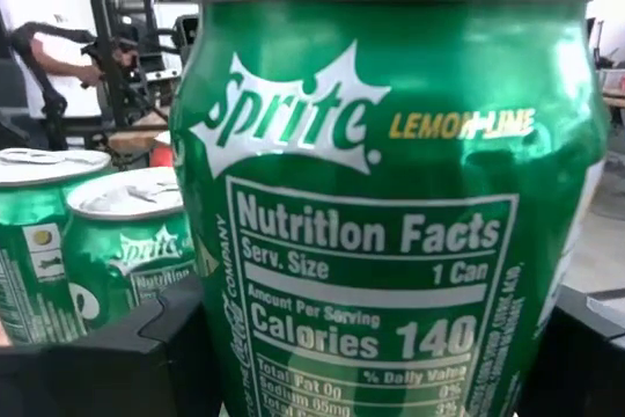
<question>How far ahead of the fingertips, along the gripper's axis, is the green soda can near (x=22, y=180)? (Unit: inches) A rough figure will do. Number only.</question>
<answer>2</answer>
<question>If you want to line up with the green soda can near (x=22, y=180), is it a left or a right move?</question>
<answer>left</answer>
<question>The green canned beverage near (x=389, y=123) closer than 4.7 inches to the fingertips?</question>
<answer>Yes.</answer>
